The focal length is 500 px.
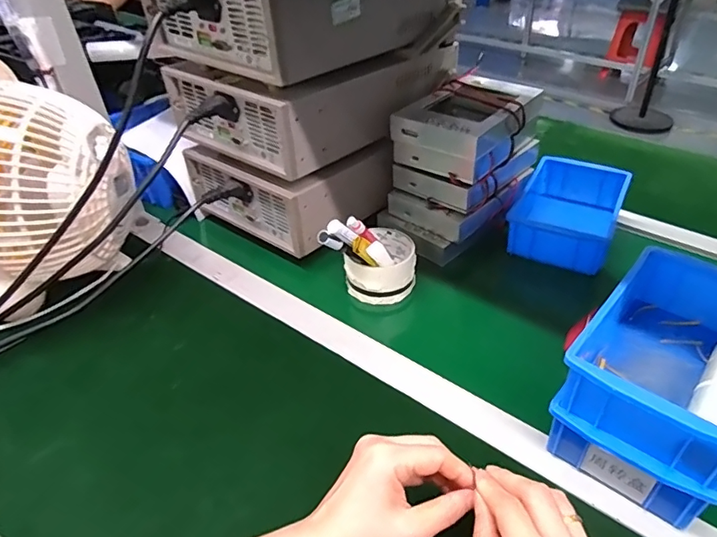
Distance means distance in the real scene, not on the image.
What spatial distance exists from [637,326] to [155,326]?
0.520 metres

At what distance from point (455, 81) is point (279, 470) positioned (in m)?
0.561

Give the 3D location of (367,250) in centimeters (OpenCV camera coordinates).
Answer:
(1.3, -1.9, 56.1)

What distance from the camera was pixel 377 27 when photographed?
607 millimetres

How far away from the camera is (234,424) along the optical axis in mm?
481

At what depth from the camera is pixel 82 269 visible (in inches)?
24.88

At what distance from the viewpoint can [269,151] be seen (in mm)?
616

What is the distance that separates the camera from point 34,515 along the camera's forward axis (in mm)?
425

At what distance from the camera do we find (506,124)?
622mm

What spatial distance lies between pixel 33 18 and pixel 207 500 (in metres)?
0.558

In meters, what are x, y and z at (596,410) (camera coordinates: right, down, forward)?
(0.183, 0.109, 0.356)

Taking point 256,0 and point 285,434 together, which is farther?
point 256,0

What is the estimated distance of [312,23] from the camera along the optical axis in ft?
1.755

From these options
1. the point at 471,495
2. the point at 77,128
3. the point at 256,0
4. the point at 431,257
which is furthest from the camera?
the point at 431,257

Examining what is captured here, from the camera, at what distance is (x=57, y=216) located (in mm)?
562

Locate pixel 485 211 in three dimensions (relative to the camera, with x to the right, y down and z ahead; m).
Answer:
(0.175, -0.077, 0.665)

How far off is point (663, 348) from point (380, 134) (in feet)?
1.438

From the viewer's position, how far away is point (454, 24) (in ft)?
2.265

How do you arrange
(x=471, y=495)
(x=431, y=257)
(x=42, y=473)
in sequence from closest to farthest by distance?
(x=471, y=495)
(x=42, y=473)
(x=431, y=257)

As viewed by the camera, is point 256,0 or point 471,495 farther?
point 256,0

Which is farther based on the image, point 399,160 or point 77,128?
point 399,160

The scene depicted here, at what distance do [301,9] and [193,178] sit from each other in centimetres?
31.0

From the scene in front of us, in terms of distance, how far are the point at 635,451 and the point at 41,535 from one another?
0.461 meters
